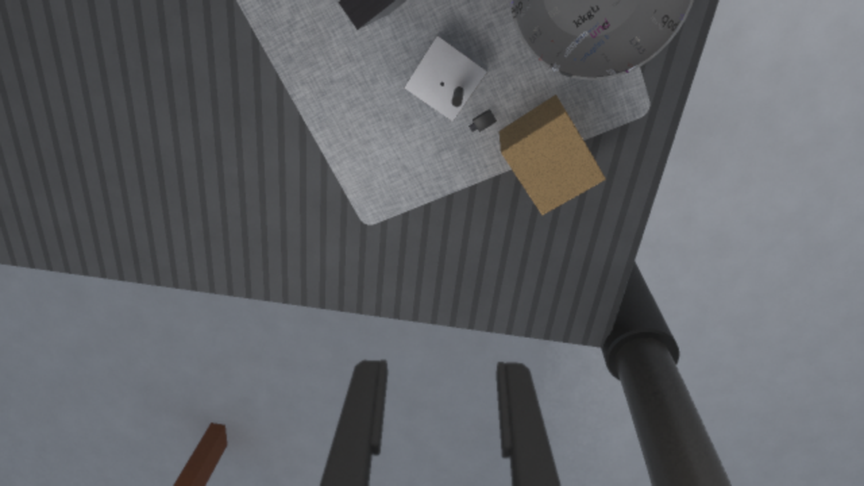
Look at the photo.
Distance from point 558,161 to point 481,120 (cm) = 10.4
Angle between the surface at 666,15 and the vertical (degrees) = 33
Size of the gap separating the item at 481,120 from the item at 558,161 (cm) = 1.1
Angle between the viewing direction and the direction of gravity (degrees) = 28
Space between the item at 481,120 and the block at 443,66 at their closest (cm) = 1.9
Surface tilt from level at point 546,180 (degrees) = 0
